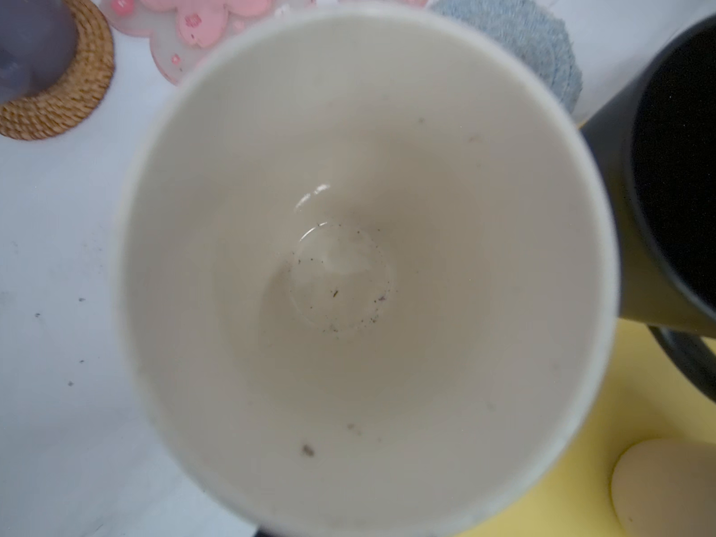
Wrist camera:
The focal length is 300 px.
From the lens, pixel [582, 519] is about 172 millimetres away.
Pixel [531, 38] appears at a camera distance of 192 millimetres.
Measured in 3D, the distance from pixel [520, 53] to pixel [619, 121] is 139 millimetres.
